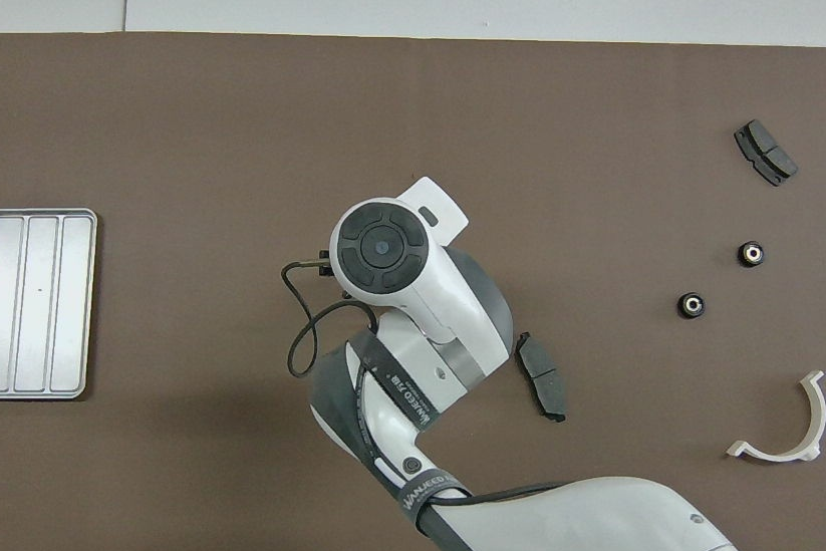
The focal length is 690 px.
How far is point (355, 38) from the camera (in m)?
0.931
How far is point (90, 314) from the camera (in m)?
0.861
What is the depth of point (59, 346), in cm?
85.6
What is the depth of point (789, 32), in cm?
93.7
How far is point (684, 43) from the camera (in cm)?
93.3
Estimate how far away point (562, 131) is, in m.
0.918
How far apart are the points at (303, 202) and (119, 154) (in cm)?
24.8
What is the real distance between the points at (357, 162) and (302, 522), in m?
0.463
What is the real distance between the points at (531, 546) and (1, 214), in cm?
80.1
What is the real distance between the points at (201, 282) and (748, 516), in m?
0.748
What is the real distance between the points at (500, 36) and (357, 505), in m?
0.646
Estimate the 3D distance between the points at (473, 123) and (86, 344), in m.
0.570
